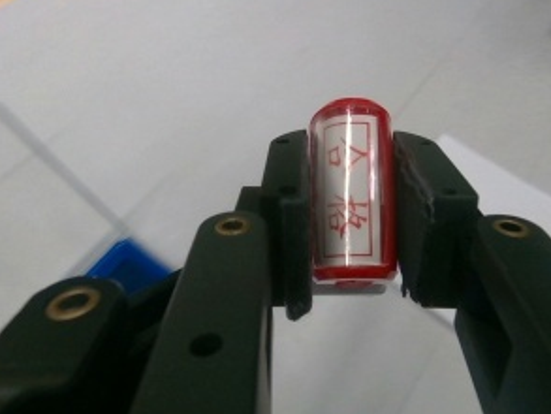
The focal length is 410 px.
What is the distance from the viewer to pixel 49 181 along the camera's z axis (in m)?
0.258

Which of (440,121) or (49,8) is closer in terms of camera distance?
(440,121)

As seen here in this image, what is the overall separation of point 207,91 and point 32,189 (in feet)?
0.399

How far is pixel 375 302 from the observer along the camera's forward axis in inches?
8.26

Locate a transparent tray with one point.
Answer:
(6,194)

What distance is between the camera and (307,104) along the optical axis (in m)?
0.275

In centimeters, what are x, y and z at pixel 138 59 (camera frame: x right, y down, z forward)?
(-9.7, -10.6, 30.3)

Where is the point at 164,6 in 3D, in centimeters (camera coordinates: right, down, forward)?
(-8.6, -15.7, 33.0)

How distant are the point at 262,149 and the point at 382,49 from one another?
0.409ft

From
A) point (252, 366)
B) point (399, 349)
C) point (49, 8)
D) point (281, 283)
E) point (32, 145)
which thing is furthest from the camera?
point (49, 8)

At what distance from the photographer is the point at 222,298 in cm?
6.3

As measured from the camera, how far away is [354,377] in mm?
194

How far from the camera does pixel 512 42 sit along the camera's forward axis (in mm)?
296

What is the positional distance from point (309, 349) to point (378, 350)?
3.5 cm

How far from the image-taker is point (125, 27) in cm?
32.0

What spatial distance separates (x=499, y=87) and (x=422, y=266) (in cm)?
25.0

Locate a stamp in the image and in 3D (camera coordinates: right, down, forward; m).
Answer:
[350,191], at (0.019, -0.004, 0.100)

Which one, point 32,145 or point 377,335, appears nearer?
point 377,335

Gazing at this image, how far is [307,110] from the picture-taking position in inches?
10.76
